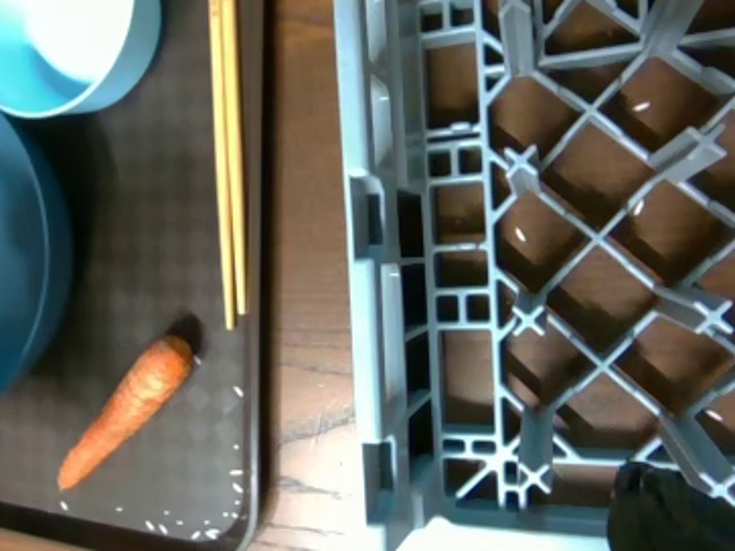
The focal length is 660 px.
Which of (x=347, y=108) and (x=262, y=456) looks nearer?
(x=347, y=108)

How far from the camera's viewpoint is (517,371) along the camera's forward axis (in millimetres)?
323

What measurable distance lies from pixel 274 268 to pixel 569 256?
14.5 centimetres

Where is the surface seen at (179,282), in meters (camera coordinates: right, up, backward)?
(-0.107, -0.004, -0.363)

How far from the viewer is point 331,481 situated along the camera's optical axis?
13.68 inches

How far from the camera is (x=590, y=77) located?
307mm

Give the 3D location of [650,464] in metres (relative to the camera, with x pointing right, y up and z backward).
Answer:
(0.118, -0.080, -0.295)

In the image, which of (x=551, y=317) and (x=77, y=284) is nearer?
(x=551, y=317)

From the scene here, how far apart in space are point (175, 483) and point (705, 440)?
265 mm

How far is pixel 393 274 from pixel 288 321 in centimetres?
10.2

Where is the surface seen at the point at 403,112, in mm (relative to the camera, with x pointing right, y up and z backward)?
(15, 71, -291)

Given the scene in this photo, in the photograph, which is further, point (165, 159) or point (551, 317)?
point (165, 159)

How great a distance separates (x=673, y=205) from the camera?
0.994 feet

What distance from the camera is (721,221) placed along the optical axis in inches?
11.75

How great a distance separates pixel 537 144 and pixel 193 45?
7.47 inches

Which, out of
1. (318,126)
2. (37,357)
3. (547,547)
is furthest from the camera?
(37,357)

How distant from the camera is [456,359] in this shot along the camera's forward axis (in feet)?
1.068

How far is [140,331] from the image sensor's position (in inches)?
14.58

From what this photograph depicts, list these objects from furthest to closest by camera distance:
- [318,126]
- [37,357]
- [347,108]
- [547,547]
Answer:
[37,357], [318,126], [547,547], [347,108]

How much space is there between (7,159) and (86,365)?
0.459ft

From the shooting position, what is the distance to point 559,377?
0.318 metres

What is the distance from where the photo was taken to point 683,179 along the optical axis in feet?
0.942

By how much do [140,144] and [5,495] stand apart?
0.248 metres
